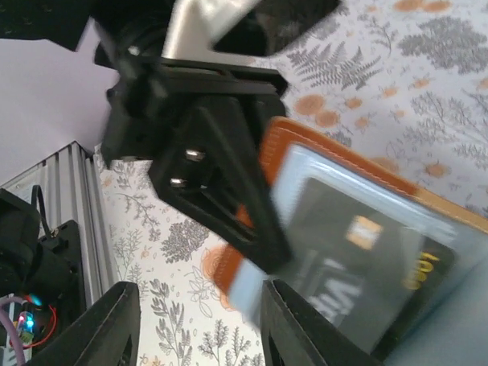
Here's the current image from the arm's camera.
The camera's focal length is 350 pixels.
### Give the straight-line distance between the black card at <424, 279> and the tool tip. Use m.
0.075 meters

